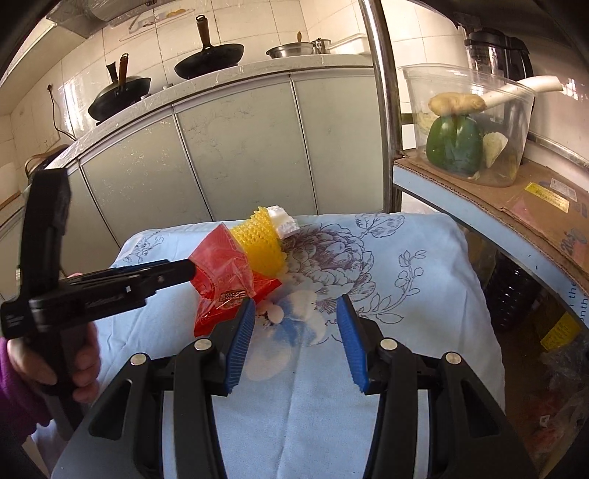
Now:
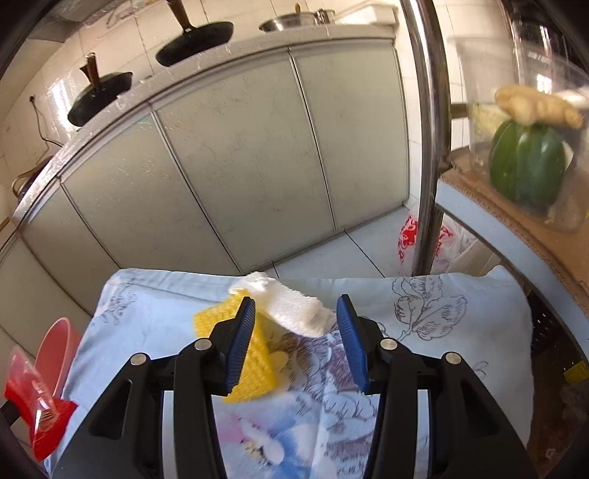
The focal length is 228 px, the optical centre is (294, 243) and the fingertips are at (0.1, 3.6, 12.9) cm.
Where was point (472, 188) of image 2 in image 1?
[414, 165]
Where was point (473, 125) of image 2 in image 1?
[420, 127]
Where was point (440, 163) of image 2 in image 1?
[394, 154]
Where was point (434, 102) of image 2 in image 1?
[388, 113]
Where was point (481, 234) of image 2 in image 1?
[423, 197]
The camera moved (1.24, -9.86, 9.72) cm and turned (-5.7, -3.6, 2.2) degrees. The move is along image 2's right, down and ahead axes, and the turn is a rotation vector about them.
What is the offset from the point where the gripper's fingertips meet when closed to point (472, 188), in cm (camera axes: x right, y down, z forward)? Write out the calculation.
Match in image 1: (414, 165)
Lens distortion: too large to triangulate
Estimated depth: about 18.3 cm
Right of the camera: about 18.9 cm
Down from the camera: about -5.9 cm
From the fingertips = (right, down, depth) - fingertips = (18.9, -5.9, 18.3) - (0.1, 3.6, 12.9) = (18.8, -9.5, 5.4) cm
Between the fingers? no
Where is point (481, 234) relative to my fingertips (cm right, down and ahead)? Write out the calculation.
Match in image 1: (423, 197)
Lens distortion: too large to triangulate
Estimated depth: about 19.0 cm
Right of the camera: about 20.8 cm
Down from the camera: about -1.0 cm
From the fingertips = (right, down, depth) - fingertips = (20.8, -1.0, 19.0) - (0.1, 3.6, 12.9) = (20.7, -4.6, 6.1) cm
Between the fingers? no
